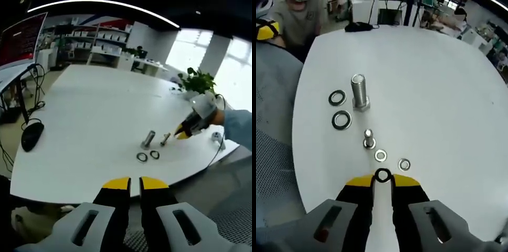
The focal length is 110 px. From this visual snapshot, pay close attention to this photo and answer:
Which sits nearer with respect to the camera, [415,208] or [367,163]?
[415,208]

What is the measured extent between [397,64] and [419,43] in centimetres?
19.2

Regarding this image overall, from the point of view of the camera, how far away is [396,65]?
0.24 meters

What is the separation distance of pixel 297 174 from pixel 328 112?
132 mm

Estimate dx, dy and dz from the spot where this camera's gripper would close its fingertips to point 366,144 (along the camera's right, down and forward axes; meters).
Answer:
(-0.028, -0.028, 0.037)

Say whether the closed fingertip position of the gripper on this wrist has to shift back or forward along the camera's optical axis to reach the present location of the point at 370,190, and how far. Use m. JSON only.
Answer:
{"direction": "back", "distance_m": 0.051}

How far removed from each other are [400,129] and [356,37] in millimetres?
358

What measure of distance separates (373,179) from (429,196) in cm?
12.8

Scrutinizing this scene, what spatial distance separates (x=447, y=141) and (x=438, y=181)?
7.9cm

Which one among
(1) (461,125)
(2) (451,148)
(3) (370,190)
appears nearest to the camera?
(3) (370,190)

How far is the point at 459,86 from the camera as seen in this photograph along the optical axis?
249 millimetres

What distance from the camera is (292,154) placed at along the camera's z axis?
0.15 m

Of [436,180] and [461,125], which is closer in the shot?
[436,180]

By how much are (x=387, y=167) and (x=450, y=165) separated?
0.12 meters

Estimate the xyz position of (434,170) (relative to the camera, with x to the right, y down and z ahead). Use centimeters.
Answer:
(9.3, 7.8, 16.8)

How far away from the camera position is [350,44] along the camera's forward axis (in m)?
0.27

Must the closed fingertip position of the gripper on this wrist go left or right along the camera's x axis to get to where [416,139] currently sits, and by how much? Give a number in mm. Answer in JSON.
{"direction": "right", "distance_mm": 55}

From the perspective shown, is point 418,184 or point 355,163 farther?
point 355,163

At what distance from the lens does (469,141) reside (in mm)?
193

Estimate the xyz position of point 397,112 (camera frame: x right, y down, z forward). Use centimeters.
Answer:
(2.7, -2.4, 19.8)

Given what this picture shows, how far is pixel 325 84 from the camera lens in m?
0.21

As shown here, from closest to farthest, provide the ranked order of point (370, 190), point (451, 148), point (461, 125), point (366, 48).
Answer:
1. point (370, 190)
2. point (451, 148)
3. point (461, 125)
4. point (366, 48)

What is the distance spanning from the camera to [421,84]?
22.9 cm

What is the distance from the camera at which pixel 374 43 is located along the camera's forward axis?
282 mm

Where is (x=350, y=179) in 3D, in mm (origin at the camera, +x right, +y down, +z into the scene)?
(-47, 82, 153)

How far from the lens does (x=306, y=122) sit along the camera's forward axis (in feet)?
0.58

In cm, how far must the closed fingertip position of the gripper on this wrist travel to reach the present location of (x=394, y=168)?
4.1
